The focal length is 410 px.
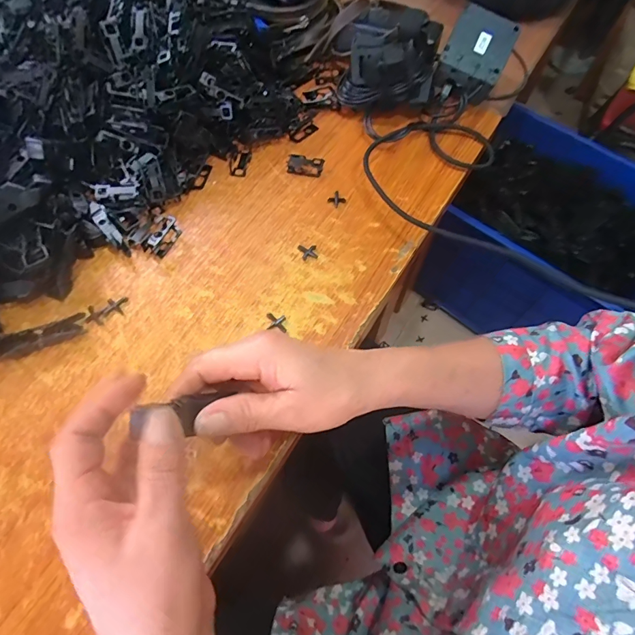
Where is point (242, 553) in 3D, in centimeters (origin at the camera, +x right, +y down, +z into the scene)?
(-14.2, 44.5, 76.4)

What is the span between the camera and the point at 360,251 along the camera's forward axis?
398 millimetres

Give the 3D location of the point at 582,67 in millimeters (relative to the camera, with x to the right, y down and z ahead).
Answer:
(1099, -1034, 1678)

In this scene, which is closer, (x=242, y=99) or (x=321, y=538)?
(x=242, y=99)

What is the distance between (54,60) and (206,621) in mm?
501

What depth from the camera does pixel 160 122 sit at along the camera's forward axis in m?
0.421

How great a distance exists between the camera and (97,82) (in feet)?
1.342

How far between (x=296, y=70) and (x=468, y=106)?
0.737 feet

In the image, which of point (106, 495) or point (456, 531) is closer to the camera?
point (106, 495)

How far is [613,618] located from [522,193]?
3.098 feet

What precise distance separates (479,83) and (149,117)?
14.73 inches

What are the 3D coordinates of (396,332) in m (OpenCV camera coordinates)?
(0.203, 0.037, 1.035)

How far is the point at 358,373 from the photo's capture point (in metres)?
0.260

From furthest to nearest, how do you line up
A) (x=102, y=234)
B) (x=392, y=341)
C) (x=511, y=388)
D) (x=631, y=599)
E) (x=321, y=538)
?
(x=392, y=341) > (x=321, y=538) > (x=102, y=234) > (x=511, y=388) > (x=631, y=599)

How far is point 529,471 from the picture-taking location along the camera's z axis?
0.325 m

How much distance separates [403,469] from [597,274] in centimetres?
70.5

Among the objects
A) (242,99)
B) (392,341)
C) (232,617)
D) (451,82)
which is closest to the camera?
(242,99)

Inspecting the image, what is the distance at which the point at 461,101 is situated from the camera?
0.478m

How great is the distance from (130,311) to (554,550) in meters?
0.359

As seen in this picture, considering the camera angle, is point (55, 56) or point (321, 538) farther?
point (321, 538)

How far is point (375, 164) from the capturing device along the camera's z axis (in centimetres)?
46.2

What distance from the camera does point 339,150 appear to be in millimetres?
462

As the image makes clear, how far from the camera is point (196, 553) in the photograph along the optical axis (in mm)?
209
